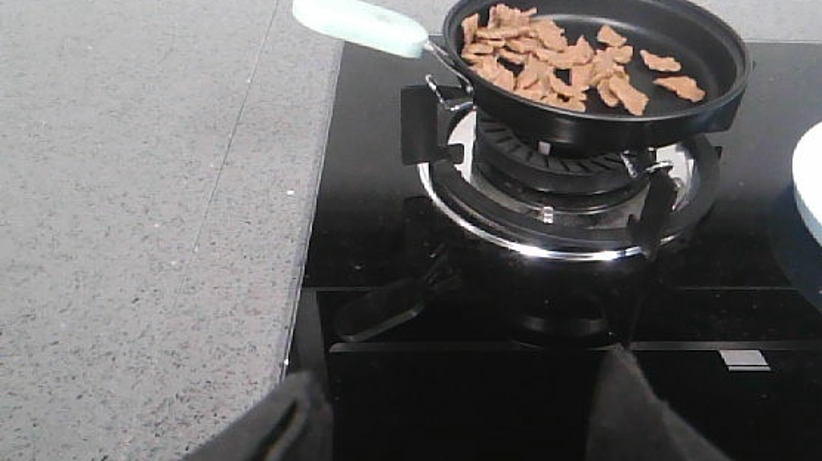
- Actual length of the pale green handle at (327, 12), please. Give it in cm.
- 6.3 cm
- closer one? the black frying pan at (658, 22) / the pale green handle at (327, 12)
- The pale green handle
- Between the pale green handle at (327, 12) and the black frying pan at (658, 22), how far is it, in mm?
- 212 mm
